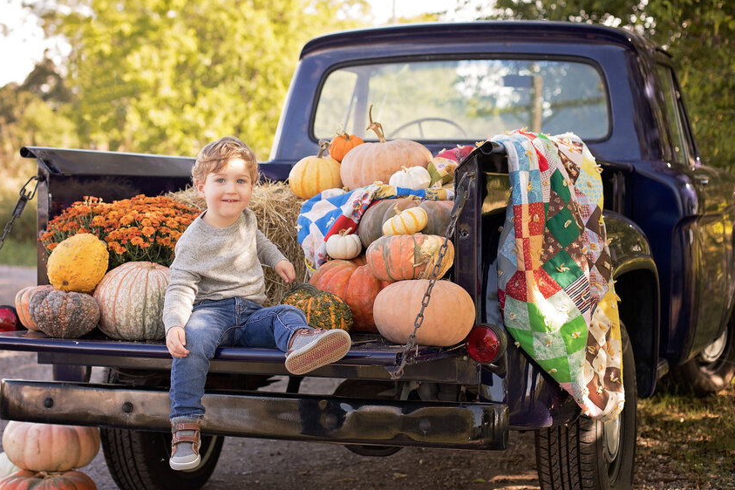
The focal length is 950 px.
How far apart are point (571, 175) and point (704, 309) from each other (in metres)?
1.86

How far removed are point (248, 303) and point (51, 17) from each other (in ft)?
103

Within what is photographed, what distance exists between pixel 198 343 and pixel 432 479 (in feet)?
6.74

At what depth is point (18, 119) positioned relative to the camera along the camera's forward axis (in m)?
38.7

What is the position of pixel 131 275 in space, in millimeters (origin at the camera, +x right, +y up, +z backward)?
(-877, -115, -3483)

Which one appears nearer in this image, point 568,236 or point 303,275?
point 568,236

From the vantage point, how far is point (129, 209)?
12.4ft

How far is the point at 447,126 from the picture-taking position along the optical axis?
210 inches

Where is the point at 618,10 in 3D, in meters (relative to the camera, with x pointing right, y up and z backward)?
(2.57, 2.40, -9.77)

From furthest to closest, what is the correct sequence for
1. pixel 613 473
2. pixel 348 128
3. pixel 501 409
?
1. pixel 348 128
2. pixel 613 473
3. pixel 501 409

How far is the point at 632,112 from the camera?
4.73 meters

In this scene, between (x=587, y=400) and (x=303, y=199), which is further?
(x=303, y=199)

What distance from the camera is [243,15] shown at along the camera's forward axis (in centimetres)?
2084

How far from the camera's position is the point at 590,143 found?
4825 millimetres

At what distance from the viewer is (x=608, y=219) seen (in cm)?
387

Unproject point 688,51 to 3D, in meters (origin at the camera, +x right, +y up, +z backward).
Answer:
(2.82, 1.70, -8.42)

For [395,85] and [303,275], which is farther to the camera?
[395,85]

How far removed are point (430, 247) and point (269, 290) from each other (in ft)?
3.29

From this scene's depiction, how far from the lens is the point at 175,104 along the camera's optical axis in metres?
20.5

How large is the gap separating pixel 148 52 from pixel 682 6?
13.2 meters

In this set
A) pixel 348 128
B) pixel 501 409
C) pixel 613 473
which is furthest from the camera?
pixel 348 128

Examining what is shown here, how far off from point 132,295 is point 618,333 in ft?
5.88

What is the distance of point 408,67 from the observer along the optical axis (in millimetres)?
5340
